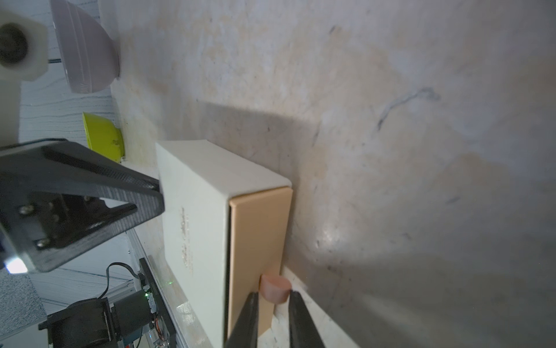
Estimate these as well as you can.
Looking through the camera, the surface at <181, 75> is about 166mm away.
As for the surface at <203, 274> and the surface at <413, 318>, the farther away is the surface at <203, 274>.
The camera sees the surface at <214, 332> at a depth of 101mm.
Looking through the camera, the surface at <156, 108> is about 227mm away.
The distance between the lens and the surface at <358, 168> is 72mm.
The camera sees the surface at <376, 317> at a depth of 76mm.
